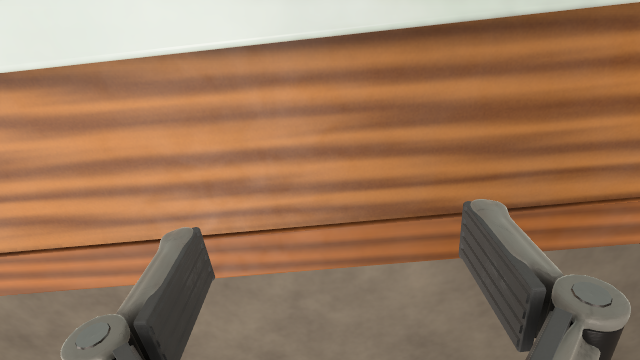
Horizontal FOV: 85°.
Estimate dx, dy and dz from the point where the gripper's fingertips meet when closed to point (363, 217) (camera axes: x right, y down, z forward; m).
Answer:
(0.034, 0.011, 0.182)

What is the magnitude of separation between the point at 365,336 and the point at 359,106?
1.568m

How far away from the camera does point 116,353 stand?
8.4 cm

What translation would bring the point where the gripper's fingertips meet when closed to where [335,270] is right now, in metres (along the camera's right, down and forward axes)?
(0.059, 0.347, 1.303)

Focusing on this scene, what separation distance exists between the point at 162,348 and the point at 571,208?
33.7 centimetres

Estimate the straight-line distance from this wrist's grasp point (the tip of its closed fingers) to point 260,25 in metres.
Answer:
0.151

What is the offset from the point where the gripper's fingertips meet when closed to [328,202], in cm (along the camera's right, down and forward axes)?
(0.3, -0.3, 17.5)

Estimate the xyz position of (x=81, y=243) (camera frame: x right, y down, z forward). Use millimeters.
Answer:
(-223, 59, 329)

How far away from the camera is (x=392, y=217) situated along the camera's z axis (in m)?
0.317

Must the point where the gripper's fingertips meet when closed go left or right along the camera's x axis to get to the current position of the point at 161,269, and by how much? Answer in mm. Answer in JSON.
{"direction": "left", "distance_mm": 54}

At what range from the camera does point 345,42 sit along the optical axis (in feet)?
0.815

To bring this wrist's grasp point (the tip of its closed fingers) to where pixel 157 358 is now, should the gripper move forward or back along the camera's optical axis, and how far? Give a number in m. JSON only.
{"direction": "back", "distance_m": 0.036}

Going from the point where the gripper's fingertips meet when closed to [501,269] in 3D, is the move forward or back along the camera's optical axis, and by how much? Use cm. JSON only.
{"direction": "back", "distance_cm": 3.3}

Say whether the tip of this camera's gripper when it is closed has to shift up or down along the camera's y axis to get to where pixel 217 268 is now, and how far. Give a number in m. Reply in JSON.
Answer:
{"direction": "down", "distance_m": 0.062}

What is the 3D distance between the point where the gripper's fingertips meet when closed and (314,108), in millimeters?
157

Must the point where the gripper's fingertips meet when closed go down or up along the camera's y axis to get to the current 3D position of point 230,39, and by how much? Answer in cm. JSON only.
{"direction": "up", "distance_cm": 11.1}

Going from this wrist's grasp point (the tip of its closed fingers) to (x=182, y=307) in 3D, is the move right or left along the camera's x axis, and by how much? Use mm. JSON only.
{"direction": "left", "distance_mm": 49}

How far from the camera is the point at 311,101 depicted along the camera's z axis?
0.879 ft

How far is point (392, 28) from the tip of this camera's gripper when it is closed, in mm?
152

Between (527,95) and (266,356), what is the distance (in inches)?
68.19
